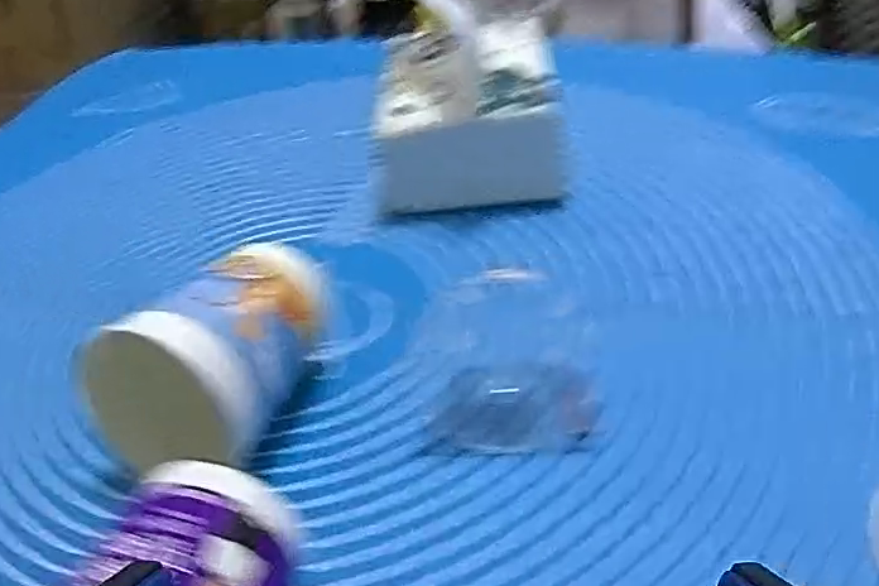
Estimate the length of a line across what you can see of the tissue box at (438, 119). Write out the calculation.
True span ≈ 8.6 cm
Opposite edges: (372, 126), (561, 108)
Apparent span = √((561 - 372)² + (126 - 108)²) = 190 px
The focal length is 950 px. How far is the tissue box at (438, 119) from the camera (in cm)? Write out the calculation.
Distance = focal length · true span / apparent span = 950 · 8.6 / 190 = 43.0 cm
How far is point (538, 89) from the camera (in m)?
0.425
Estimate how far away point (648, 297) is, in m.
0.377
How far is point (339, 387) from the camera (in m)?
0.351
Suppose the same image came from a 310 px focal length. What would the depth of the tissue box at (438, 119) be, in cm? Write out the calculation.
Distance = focal length · true span / apparent span = 310 · 8.6 / 190 = 14.0 cm
